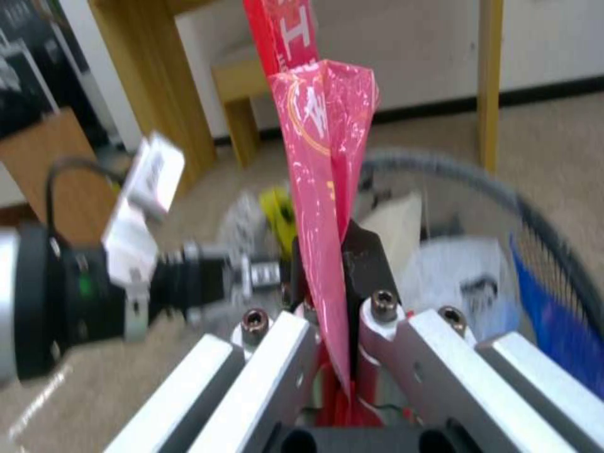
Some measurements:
the point at (436, 78) distance to camera	1110 mm
the point at (334, 29) vs the point at (562, 127) closest	The point at (562, 127)
the point at (596, 139) depth	817 mm
point-to-point distance the point at (596, 139)–the point at (436, 78)	477 mm
the point at (101, 198) distance from the point at (67, 208)	132 mm
the point at (67, 208) range from camera	1105 mm
